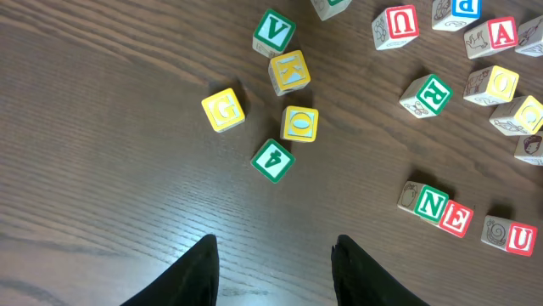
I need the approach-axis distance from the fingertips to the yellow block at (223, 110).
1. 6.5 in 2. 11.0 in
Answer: 1.
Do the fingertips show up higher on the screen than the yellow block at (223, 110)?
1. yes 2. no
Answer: 2.
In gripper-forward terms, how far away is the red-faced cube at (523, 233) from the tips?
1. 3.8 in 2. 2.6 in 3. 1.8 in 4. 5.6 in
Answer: 4.
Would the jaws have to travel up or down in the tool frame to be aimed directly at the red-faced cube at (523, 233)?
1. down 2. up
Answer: 1.
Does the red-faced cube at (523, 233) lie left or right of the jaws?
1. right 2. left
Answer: 1.
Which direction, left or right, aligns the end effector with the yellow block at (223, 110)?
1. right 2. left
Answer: 2.
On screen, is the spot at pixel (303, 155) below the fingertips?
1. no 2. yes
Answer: 1.
